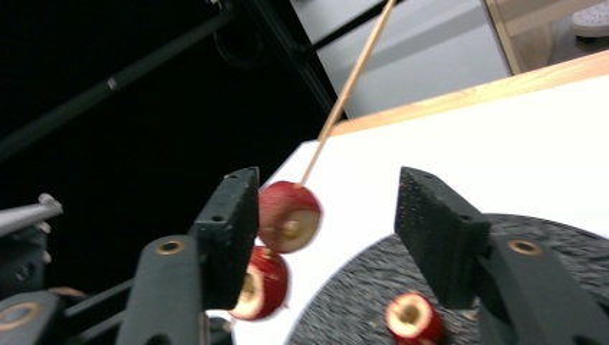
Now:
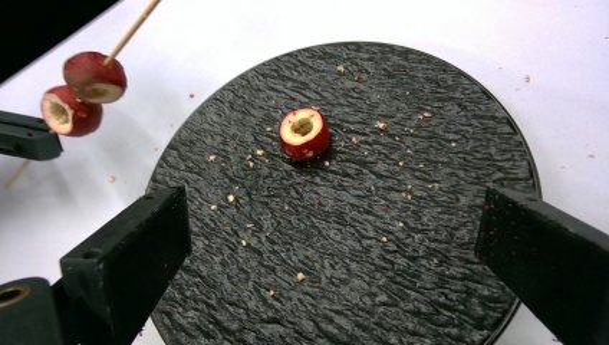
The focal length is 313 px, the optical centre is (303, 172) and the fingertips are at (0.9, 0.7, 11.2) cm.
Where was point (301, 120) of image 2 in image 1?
[406, 309]
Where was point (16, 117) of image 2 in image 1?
out of view
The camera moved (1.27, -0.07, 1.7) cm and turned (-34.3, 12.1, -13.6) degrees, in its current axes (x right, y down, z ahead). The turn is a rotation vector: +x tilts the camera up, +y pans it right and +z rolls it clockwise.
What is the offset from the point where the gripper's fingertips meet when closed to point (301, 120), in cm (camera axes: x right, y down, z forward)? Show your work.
In image 1: (406, 309)
Lens distortion: small
Corrected for the turn = (406, 309) rotated by (34.3, -12.1, 13.6) degrees = (321, 123)
Parallax in x = 321 - 301 = 20 px
Pixels from centre = 321 - 303 = 18 px
Depth = (focal length * move right - pixels from centre * move ahead) / parallax = (313 * 1.27 - 18 * 1.7) / 20 = (397.51 - 30.6) / 20 = 366.91 / 20 = 18.3 cm
Right of the camera = (x - centre x) * depth / focal length = (301 - 303) * 18.3 / 313 = -0.1 cm
Down from the camera = (y - centre y) * depth / focal length = (120 - 172) * 18.3 / 313 = -3.0 cm
Offset = (right, down, depth) - fingertips = (-0.1, -3.0, 18.3) - (0.9, 0.7, 11.2) = (-1.0, -3.7, 7.1) cm
Would the fingertips close on that exact spot? no
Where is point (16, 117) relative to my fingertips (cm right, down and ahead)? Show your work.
In image 1: out of view, so can't triangulate
Estimated depth ~ 21.4 cm
Right of the camera ~ -19.8 cm
Down from the camera ~ -3.8 cm
Offset = (right, down, depth) - fingertips = (-19.8, -3.8, 21.4) - (0.9, 0.7, 11.2) = (-20.7, -4.5, 10.2) cm
Would the fingertips close on that exact spot? no
